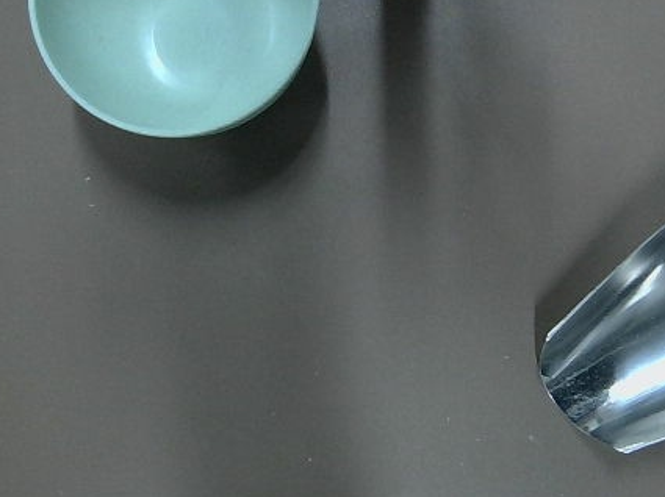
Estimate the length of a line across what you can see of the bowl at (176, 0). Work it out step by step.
Actual size ≈ 13.1 cm
Edges: (30, 14), (316, 14)
Size in the image = 316 − 30 = 286 px
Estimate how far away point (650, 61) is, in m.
0.377
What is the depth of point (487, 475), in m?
0.372
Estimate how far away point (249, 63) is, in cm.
37.7
